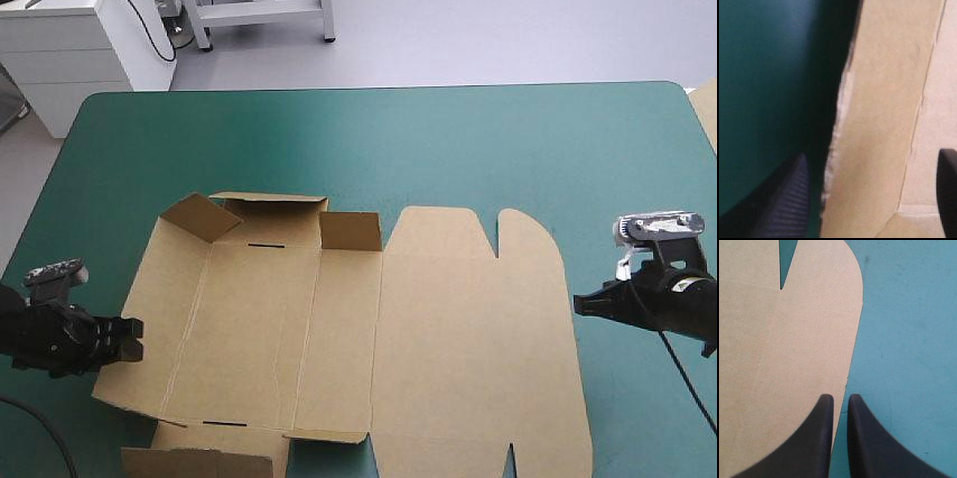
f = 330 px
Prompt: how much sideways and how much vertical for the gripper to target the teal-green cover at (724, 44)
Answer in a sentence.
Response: Depth aside, aligning with the teal-green cover at (724, 44) needs a move of 0.077 m left and 0.031 m up.

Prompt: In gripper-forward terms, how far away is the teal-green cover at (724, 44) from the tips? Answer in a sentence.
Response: To be level with the teal-green cover at (724, 44), the gripper must still advance 0.072 m.

